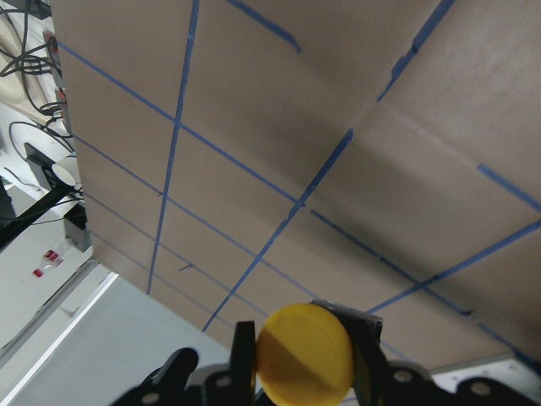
Compute the depth of the surface at (229,192) in camera coordinates. 71.5 cm
If I'm looking through this camera, how far away is the surface at (183,349)? 30.8 cm
The surface at (357,372) — depth? 13.8 cm
I want to know how far the surface at (347,326) is from the camera. 15.3 cm
